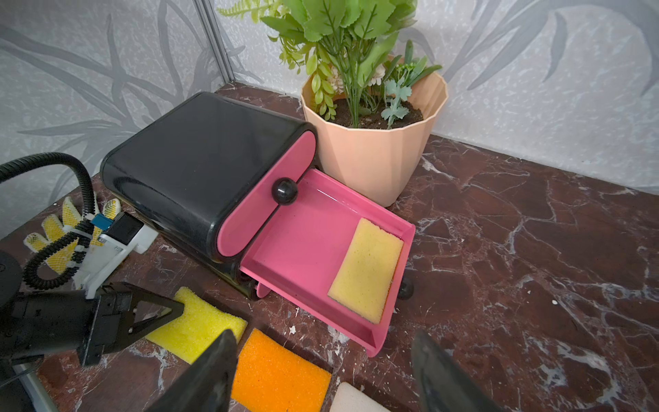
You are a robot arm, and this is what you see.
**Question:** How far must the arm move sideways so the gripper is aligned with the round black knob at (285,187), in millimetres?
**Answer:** Roughly 43 mm left.

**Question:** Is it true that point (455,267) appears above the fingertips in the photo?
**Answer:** Yes.

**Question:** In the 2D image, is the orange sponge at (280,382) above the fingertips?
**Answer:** No.

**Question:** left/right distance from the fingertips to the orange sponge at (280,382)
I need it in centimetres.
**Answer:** 5.0 cm left, approximately.

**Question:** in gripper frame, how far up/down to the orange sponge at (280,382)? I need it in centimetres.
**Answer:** Go 20.5 cm down.

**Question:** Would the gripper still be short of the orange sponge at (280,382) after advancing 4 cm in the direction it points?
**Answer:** Yes.

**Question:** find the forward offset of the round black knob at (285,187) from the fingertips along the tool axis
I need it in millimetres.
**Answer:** Roughly 176 mm ahead of the tips.

